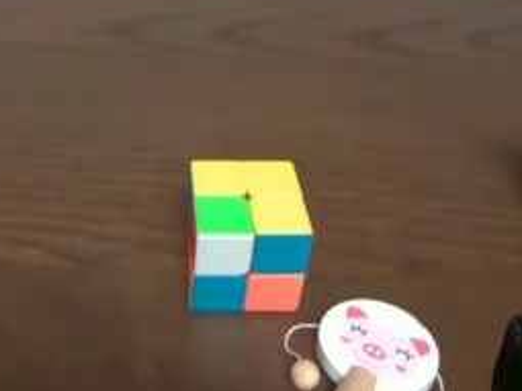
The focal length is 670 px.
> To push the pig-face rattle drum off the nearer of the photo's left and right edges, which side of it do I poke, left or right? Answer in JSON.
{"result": "left"}
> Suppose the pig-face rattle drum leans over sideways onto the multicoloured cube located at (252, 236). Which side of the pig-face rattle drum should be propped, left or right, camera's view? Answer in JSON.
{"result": "left"}
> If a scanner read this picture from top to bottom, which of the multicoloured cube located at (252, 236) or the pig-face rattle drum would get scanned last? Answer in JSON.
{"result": "the pig-face rattle drum"}
